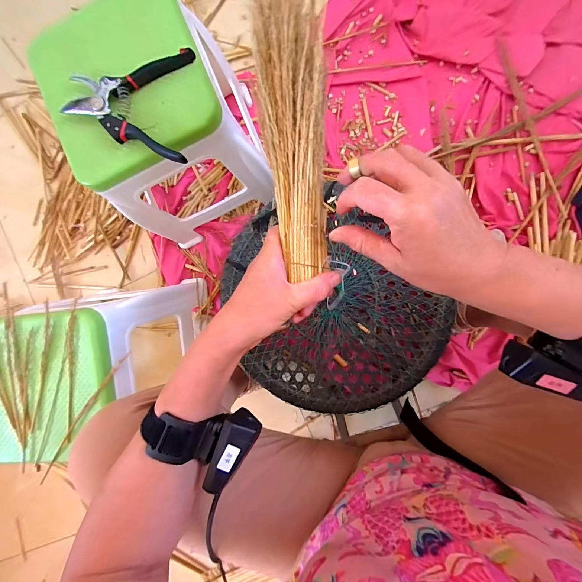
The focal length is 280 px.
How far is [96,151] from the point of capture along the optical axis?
404 mm

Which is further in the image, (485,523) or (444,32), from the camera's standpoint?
(444,32)

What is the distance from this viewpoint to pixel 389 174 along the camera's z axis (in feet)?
0.687

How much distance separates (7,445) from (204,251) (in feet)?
1.640

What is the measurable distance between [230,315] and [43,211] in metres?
0.873

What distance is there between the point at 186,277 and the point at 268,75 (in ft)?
1.855

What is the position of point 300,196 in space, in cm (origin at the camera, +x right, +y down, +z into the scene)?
(0.8, -8.4, 25.0)

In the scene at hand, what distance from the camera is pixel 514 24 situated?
59.6 centimetres

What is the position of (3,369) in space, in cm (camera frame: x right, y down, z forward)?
(-45.6, 12.4, 44.8)

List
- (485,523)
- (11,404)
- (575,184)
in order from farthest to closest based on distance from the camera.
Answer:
(575,184) > (11,404) > (485,523)

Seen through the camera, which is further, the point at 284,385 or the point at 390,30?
the point at 390,30

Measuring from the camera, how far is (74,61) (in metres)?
0.391

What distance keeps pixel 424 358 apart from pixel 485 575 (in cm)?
27.9

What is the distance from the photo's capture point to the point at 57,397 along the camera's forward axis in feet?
1.448

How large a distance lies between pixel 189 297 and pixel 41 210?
524mm

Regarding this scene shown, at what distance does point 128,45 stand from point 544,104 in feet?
2.608

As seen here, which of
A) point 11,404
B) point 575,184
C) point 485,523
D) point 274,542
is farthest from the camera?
point 575,184

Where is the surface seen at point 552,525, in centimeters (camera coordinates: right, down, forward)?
(18.4, 16.4, 19.8)

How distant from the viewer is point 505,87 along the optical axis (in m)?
0.600

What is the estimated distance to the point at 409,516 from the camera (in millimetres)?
253

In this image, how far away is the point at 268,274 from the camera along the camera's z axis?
0.244 metres

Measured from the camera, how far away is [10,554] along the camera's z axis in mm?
870

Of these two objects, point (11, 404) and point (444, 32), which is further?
point (444, 32)
